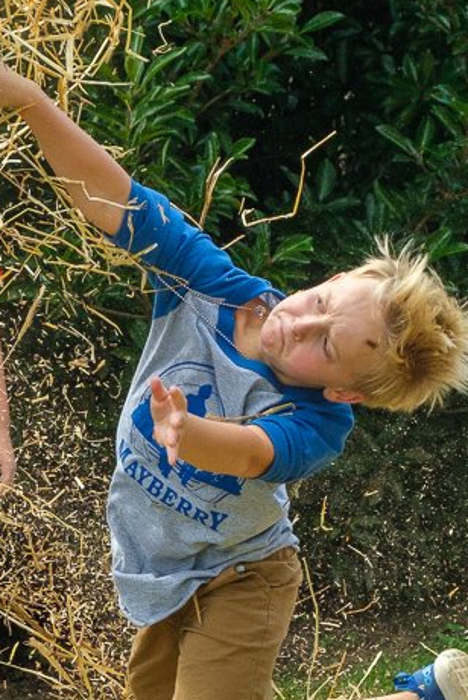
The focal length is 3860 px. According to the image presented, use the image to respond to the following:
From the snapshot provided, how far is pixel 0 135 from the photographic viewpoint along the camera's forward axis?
8158mm

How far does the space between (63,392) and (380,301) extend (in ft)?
18.1

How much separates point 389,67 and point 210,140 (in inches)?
75.1

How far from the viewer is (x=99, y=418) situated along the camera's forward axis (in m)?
12.9

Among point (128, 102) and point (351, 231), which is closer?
point (128, 102)

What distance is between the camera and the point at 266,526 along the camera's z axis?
293 inches

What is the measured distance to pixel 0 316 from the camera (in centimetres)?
1245

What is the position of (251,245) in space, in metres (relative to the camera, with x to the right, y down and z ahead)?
(0.06, -0.36, 13.36)

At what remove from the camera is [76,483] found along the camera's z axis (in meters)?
11.7

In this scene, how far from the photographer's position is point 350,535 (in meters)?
13.9

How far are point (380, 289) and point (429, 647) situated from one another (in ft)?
21.6

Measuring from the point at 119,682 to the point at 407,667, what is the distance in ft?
6.99

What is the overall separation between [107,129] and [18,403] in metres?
1.23

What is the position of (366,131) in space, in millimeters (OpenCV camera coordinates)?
(496, -817, 14469)

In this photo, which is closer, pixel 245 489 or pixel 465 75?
pixel 245 489

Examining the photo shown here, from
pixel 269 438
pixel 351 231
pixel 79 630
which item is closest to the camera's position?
pixel 269 438

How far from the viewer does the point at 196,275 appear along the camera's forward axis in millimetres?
7503

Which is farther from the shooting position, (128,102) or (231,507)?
(128,102)

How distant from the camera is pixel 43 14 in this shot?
8343 mm

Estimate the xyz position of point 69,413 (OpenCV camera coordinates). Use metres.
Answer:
(-0.54, 0.21, 12.62)

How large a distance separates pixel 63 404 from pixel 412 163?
2030mm

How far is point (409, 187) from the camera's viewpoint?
13.7 meters

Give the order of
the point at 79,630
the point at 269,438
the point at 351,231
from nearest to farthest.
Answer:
the point at 269,438, the point at 79,630, the point at 351,231
